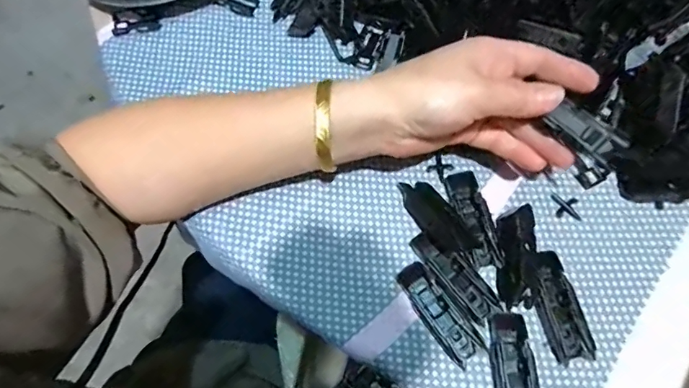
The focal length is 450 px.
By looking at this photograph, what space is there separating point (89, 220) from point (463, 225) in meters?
0.232

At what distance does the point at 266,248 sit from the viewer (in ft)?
1.014

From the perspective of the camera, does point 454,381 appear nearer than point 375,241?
Yes

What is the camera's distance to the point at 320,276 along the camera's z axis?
0.991ft

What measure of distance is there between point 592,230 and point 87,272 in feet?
1.048

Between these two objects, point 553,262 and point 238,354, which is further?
point 238,354

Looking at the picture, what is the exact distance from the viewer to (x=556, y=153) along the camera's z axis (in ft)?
0.901

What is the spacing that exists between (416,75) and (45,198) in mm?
214

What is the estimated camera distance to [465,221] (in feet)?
1.012

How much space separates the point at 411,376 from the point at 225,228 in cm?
15.6

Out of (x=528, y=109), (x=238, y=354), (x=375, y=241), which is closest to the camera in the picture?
(x=528, y=109)

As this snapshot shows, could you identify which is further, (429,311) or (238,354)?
(238,354)

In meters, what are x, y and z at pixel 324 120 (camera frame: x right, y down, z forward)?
(-0.011, -0.040, 0.250)

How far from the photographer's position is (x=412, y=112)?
0.785 ft

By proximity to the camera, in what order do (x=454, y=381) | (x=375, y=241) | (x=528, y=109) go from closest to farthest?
1. (x=528, y=109)
2. (x=454, y=381)
3. (x=375, y=241)

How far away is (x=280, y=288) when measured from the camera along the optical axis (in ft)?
0.986

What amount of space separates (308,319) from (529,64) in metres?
0.205

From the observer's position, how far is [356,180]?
1.066ft

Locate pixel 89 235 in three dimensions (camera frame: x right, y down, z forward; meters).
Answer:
(-0.148, 0.024, 0.263)

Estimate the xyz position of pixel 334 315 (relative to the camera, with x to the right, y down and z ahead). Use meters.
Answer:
(-0.007, 0.078, 0.293)

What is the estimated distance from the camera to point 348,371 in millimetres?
846

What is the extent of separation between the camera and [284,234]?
312 mm

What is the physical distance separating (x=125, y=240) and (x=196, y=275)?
311 mm
